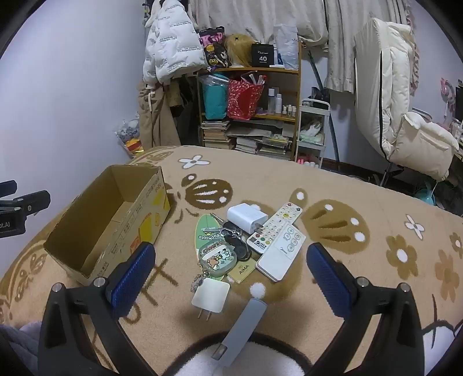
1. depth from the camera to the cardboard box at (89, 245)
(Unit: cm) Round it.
27
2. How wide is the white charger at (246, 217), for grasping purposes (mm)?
65
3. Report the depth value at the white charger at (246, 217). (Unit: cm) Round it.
32
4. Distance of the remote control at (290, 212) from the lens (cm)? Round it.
35
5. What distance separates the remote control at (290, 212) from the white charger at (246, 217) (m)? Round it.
0.10
